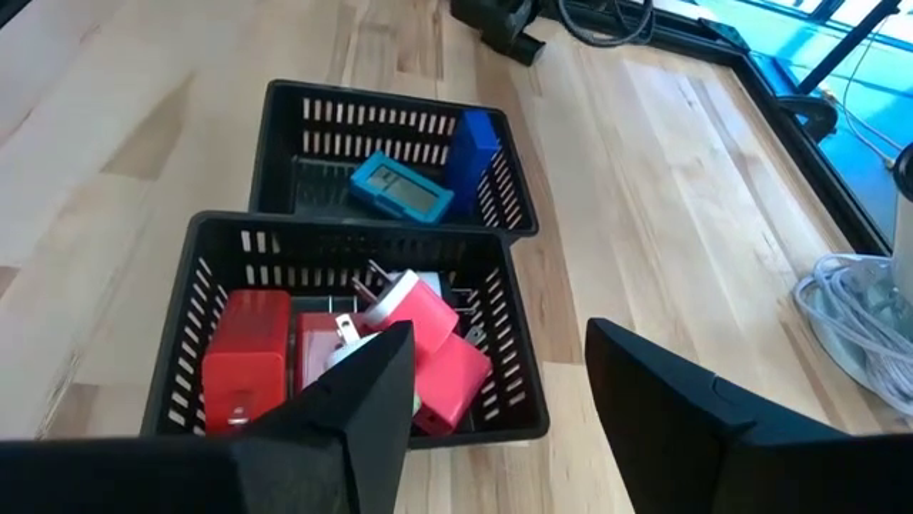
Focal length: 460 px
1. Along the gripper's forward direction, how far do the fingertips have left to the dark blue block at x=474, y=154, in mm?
190mm
